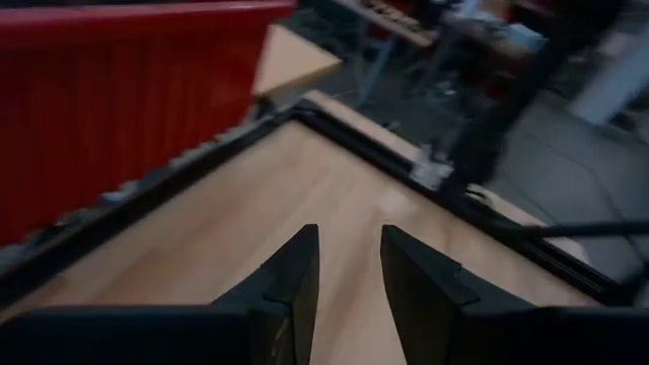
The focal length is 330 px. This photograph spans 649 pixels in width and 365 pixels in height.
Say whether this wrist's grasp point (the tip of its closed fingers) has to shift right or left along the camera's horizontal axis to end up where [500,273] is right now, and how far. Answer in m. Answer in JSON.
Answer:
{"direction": "right", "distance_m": 0.304}

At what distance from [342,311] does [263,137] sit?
0.36 meters

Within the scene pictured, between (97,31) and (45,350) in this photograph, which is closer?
(45,350)

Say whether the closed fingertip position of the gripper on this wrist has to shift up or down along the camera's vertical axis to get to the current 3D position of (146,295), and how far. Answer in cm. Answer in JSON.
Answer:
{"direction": "down", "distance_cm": 9.4}

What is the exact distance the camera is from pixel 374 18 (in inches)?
111.63

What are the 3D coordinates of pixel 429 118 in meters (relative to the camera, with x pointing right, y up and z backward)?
(1.022, 0.679, -3.276)

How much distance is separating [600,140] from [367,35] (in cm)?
440.2

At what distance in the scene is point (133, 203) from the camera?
0.40 meters

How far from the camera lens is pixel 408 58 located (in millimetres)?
3907

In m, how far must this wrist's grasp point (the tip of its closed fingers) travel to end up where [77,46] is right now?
0.26

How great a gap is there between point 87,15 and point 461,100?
328.2cm

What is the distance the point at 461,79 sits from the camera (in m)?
3.01

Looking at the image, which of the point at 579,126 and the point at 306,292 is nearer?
the point at 306,292

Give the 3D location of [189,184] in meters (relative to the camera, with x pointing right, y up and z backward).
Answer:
(-0.198, 0.003, -0.469)

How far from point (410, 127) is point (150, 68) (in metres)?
2.88

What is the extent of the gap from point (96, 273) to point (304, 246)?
0.35 metres

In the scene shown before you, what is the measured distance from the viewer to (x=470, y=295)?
0.205ft

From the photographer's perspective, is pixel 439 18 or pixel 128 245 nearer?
pixel 128 245

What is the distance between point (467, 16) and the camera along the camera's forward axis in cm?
235.9

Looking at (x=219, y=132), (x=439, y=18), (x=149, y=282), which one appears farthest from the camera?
(x=439, y=18)

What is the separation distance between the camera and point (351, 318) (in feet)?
1.34

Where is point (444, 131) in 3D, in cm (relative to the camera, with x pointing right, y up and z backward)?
(116.2, 54.2, -324.1)

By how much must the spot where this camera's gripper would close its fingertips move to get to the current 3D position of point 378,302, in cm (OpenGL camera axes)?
(5.9, -13.8, -33.2)

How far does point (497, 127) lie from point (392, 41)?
268.1 centimetres

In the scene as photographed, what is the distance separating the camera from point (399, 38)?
9.517 ft

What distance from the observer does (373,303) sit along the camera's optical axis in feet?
1.43

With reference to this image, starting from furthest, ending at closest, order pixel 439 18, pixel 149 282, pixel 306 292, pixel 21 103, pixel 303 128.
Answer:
pixel 439 18 > pixel 303 128 > pixel 149 282 > pixel 21 103 > pixel 306 292
